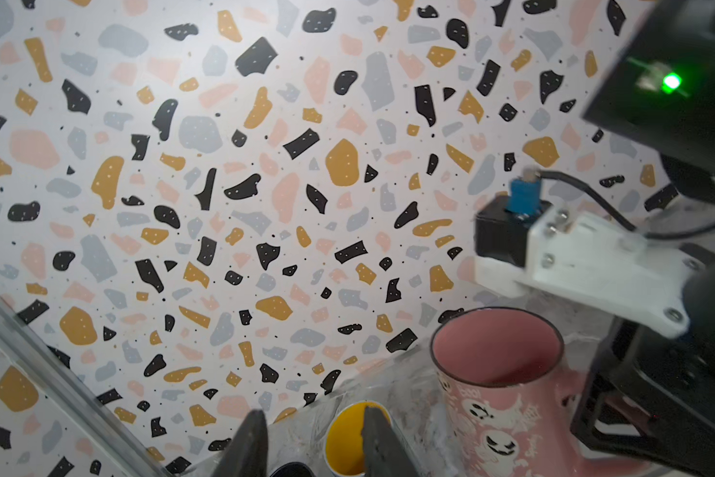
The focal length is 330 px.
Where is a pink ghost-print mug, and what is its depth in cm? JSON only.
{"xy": [507, 468], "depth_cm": 22.5}
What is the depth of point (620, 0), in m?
0.474
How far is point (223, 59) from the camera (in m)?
0.455
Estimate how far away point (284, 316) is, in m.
0.575
